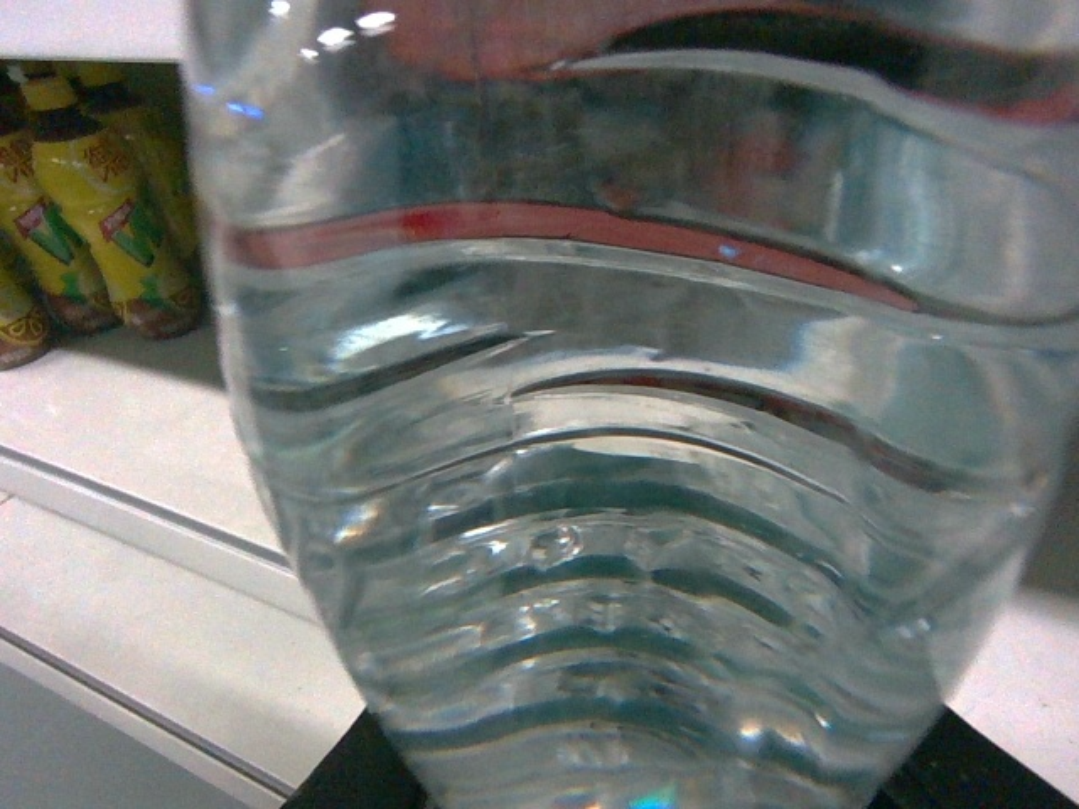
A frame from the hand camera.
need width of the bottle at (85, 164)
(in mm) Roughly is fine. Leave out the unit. 58
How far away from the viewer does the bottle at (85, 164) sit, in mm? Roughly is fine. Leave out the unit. 477
